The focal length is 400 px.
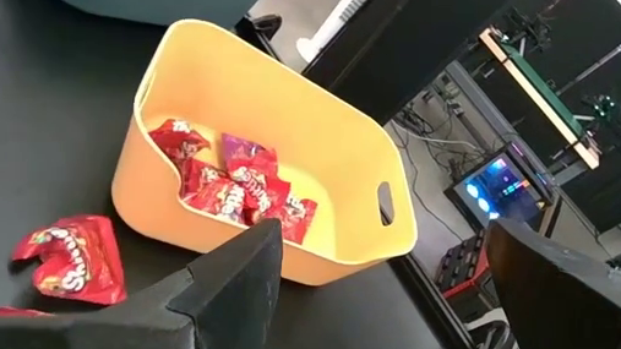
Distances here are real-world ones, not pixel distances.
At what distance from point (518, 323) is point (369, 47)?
4.632ft

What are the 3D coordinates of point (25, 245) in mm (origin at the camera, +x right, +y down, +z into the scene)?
(-194, 49, 290)

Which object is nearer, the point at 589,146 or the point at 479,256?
the point at 479,256

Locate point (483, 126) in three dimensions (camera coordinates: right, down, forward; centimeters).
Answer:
(131.6, -36.3, 292.1)

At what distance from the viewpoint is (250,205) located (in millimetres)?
390

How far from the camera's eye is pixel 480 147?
9.597 ft

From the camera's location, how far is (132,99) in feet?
1.443

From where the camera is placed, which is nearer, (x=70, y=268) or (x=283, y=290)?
(x=70, y=268)

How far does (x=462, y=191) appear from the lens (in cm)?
270.4

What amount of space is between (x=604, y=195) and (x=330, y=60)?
4169mm

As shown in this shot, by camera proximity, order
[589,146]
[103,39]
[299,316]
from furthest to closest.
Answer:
[589,146]
[103,39]
[299,316]

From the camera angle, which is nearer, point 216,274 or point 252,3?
point 216,274

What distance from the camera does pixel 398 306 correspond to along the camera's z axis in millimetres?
495

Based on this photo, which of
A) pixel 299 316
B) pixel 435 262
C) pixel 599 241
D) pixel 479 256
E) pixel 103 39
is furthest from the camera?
pixel 599 241

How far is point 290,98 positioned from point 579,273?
1.313 feet

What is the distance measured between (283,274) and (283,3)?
2782 millimetres

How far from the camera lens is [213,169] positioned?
40.6cm

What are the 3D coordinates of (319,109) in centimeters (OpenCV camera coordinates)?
(1.1, -7.5, 46.0)

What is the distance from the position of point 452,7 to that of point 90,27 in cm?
127.0

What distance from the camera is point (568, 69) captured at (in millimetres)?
3299

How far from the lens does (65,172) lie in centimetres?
35.0

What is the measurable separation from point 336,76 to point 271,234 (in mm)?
1502

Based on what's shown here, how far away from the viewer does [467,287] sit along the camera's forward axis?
166.1 centimetres
